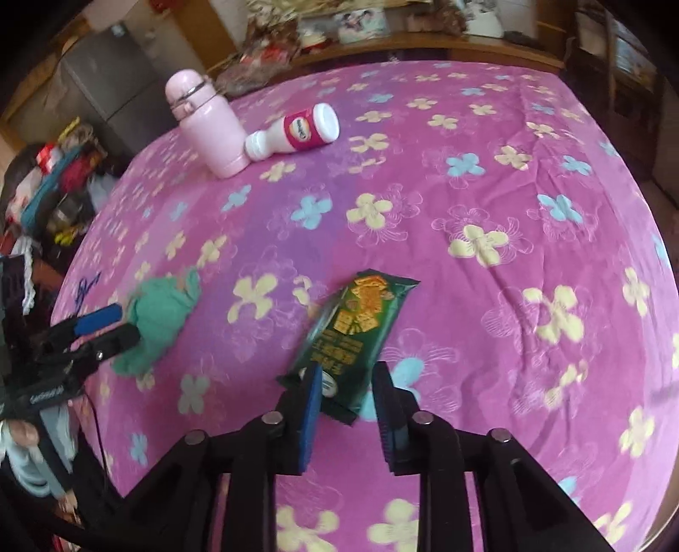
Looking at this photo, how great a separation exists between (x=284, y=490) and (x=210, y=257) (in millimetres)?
216

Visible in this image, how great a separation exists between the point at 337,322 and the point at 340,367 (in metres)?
0.03

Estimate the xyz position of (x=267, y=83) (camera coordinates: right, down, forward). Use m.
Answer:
(-0.399, -1.125, 0.968)

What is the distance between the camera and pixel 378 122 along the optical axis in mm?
265

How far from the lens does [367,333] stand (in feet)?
0.46

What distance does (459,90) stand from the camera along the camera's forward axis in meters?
0.27

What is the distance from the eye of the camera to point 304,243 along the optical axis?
20.4cm

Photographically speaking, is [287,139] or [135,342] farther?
[287,139]

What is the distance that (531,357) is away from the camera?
120 millimetres

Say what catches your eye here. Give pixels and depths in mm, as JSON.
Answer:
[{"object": "green snack wrapper", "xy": [360, 331], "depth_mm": 140}, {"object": "tabletop", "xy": [487, 178], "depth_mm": 183}]

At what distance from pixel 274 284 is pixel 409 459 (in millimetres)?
160

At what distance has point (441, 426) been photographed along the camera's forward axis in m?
0.07

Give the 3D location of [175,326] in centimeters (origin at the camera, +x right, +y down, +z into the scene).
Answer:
(-14.5, 2.4, 19.1)

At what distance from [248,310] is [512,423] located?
195 millimetres

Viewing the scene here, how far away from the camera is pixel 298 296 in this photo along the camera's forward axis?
18.3 cm

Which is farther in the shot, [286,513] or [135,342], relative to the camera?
[135,342]

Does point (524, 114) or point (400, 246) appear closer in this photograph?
point (400, 246)

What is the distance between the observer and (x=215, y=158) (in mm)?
270
